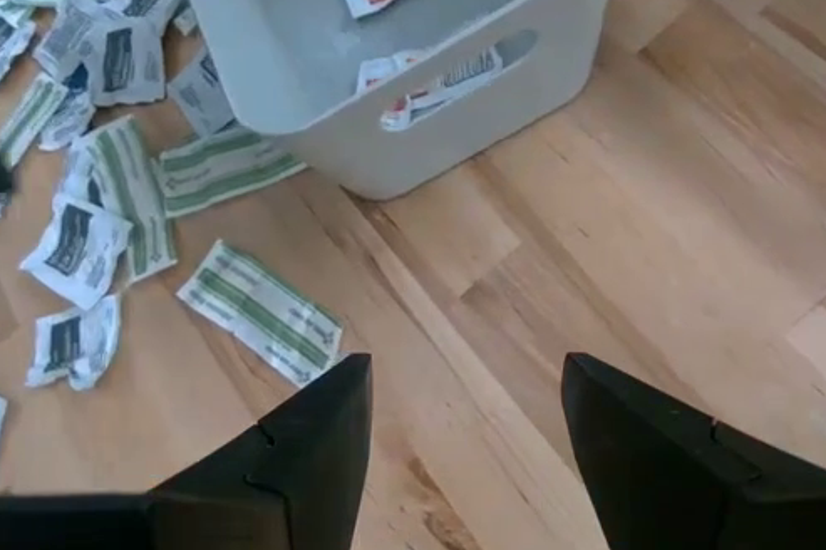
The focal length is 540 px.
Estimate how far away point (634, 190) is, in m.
0.215
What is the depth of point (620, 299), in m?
0.207
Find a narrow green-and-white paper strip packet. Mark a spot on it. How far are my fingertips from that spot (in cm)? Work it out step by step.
Where the fingertips would meet: at (476, 372), depth ≈ 10.9 cm
Narrow green-and-white paper strip packet: at (233, 290), depth ≈ 24.8 cm
Ahead = object depth - fingertip depth = 24.8 - 10.9 = 13.9 cm
Right of the fingertips ≈ -9.8 cm
Down from the fingertips ≈ -1.3 cm
Distance = √(ahead² + right² + down²) = √(13.9² + (-9.8)² + (-1.3)²) = 17.1 cm
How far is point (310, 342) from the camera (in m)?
0.237
